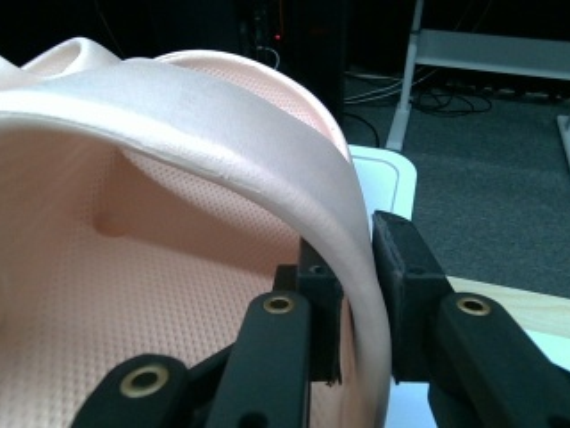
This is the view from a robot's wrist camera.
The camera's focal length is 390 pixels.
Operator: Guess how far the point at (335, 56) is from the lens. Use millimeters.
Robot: 1443 millimeters.
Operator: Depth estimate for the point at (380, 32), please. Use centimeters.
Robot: 188.1 centimeters.
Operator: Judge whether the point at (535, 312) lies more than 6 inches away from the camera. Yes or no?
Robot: Yes.
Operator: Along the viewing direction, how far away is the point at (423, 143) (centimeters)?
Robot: 168.3 centimeters.
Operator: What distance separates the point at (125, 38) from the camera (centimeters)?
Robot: 125.7 centimeters.
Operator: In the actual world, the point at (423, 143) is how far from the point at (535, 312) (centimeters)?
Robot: 145.3 centimeters.
